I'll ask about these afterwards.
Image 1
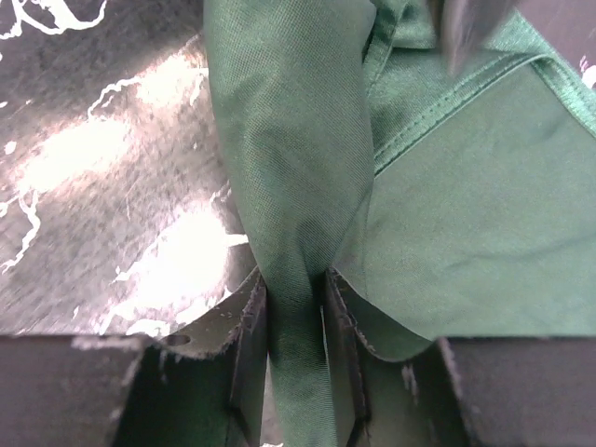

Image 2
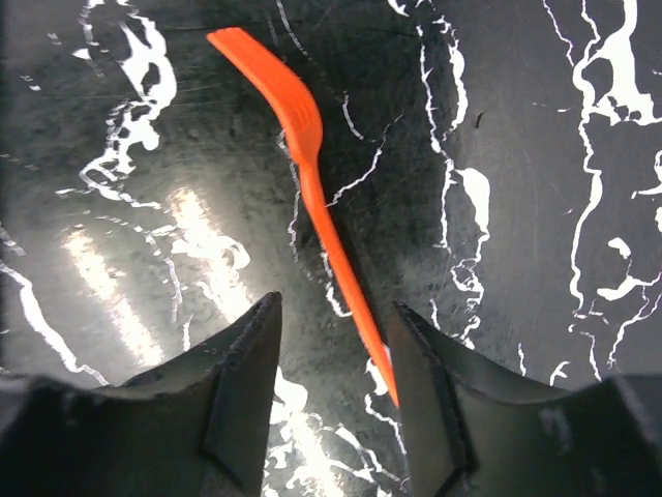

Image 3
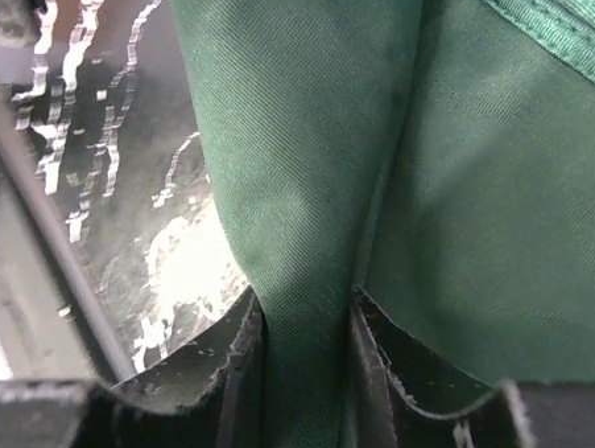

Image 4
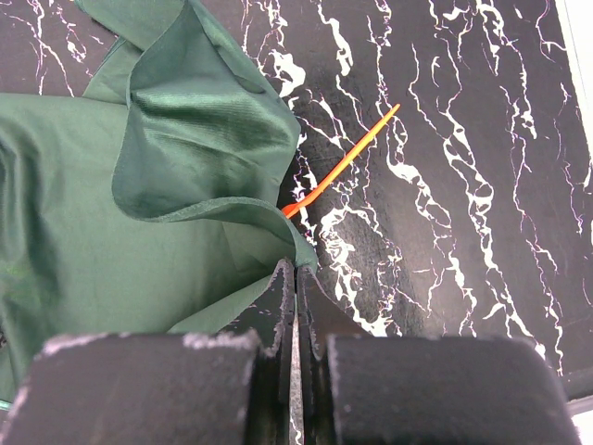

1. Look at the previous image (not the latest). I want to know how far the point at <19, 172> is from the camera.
Looks like 12.5 inches.
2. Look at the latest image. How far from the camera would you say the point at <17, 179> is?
Its depth is about 11.2 inches.
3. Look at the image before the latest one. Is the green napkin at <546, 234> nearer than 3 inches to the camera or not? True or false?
False
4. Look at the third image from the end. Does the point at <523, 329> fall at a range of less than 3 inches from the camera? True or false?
False
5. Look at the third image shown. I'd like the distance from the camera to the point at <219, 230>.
Looks like 7.6 inches.
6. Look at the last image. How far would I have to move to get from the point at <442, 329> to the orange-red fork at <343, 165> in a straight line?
About 7.2 inches apart.
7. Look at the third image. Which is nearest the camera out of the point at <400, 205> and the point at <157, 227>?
I'd say the point at <400, 205>.
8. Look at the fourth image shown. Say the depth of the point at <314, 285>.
4.7 inches or so.
